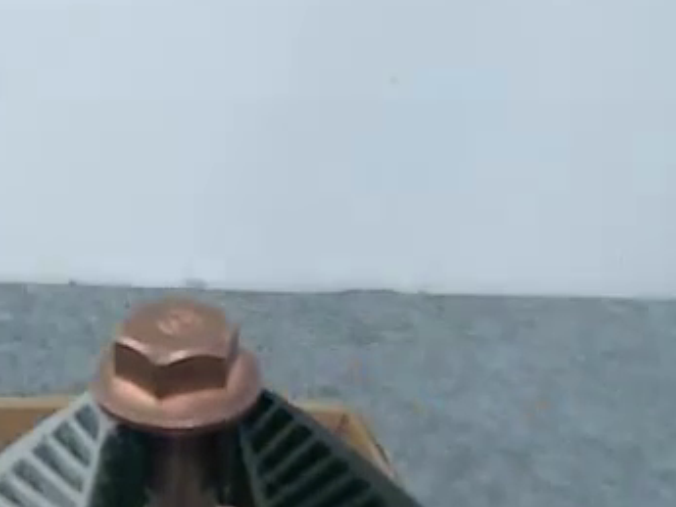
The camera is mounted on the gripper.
Less than 0.2 meters from the camera: is that where the spot at [208, 412] is?
A) No
B) Yes
B
Where along the depth axis is the copper bolt at [181, 376], counting from the camera?
A) 0.171 meters
B) 0.110 meters
B
Looking at this photo, what's the depth of the spot at [206, 466]?
A) 0.031 meters
B) 0.116 meters
C) 0.075 meters
D) 0.048 meters
B
The spot at [289, 435] — depth?
A) 0.186 meters
B) 0.108 meters
B
Not the pixel distance, the real one: how far is the spot at [508, 65] from the copper bolt at [181, 376]?
A) 0.890 meters
B) 0.521 meters
B
